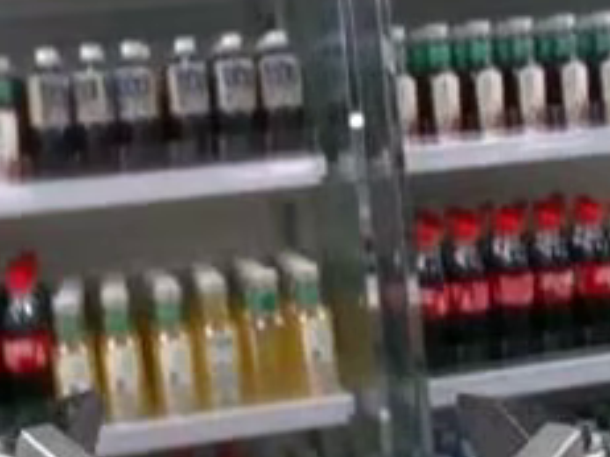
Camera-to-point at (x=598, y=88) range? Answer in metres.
Approx. 1.48m

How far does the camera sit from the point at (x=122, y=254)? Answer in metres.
Approx. 1.55m

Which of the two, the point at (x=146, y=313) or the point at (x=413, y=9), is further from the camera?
The point at (x=413, y=9)

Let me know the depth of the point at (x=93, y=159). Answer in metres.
Approx. 1.29m

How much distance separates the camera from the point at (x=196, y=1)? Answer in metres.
Approx. 1.46m

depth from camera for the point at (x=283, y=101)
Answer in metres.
Approx. 1.35m

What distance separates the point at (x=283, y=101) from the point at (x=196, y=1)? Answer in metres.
Approx. 0.27m

